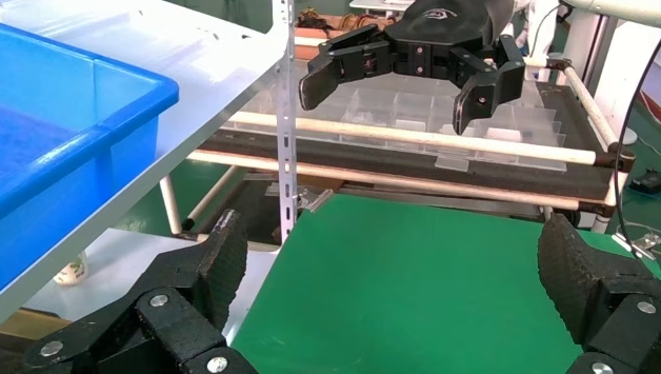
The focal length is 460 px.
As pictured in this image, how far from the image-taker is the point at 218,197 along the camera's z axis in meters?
1.60

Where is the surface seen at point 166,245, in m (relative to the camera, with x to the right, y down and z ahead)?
(-0.314, 0.115, 0.912)

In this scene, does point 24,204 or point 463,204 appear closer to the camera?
point 24,204

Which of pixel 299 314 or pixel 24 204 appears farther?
pixel 299 314

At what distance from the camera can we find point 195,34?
24.64 inches

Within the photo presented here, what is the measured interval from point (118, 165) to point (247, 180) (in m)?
1.38

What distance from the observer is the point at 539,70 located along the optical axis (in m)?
1.53

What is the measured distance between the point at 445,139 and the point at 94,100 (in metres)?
0.69

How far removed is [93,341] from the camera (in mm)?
101

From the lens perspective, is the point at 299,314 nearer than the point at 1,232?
No

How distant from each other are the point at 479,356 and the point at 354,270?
21.8 cm

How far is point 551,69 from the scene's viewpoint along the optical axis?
144.4 centimetres

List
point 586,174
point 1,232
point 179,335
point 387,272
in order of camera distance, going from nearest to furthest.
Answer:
1. point 179,335
2. point 1,232
3. point 387,272
4. point 586,174

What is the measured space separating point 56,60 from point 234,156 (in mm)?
684

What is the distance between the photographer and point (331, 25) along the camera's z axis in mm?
1649

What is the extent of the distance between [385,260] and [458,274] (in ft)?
0.37

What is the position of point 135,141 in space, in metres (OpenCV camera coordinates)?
(-0.144, -0.033, 0.355)

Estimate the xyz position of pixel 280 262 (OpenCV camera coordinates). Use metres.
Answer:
(-0.074, 0.115, 0.697)

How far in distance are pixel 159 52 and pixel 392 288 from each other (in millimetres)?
435

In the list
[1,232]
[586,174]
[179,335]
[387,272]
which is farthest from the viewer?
[586,174]

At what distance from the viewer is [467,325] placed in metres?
0.59

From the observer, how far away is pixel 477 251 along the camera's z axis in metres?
0.72

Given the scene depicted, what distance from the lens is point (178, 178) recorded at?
2.24m
